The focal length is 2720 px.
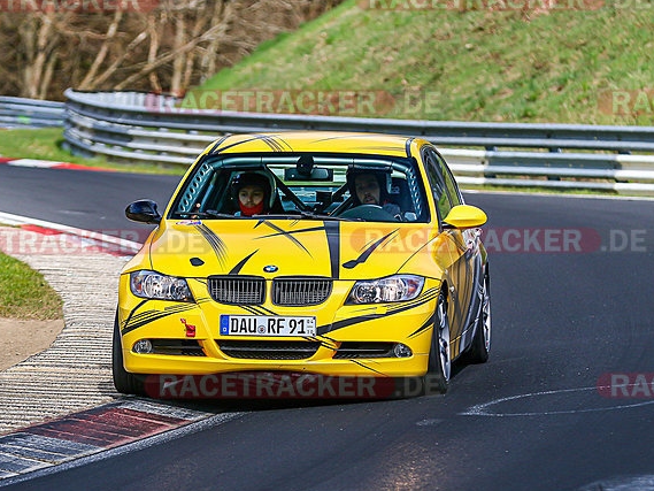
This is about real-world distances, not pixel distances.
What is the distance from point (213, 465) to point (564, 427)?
238cm

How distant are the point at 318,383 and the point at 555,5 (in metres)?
51.0

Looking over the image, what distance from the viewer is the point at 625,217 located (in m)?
37.0

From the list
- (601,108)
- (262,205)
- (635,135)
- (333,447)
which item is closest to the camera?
(333,447)

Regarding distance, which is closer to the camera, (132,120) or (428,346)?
(428,346)

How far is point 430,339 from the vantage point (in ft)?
52.7

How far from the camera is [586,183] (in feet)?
147

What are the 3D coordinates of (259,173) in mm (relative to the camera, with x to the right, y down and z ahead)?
(-469, -500, 18797)

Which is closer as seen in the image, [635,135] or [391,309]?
[391,309]

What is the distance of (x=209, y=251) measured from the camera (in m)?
16.6

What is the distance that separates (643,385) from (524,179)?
92.6 feet

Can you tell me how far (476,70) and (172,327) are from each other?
158 feet

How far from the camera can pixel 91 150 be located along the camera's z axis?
54461mm

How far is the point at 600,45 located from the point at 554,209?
75.9 ft

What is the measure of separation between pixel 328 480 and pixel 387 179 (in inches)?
227

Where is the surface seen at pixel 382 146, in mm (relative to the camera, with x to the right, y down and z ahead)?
(384, -689, 18967)

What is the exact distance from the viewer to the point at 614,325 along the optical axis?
21.7 metres

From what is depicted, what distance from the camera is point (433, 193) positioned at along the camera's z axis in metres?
18.5

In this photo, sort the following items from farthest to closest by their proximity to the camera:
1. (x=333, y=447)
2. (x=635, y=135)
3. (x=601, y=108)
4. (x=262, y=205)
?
(x=601, y=108) > (x=635, y=135) > (x=262, y=205) > (x=333, y=447)

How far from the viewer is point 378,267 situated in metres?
16.1

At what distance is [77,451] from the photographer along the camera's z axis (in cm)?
1439

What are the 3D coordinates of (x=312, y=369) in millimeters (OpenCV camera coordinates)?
(-87, 721, 15799)
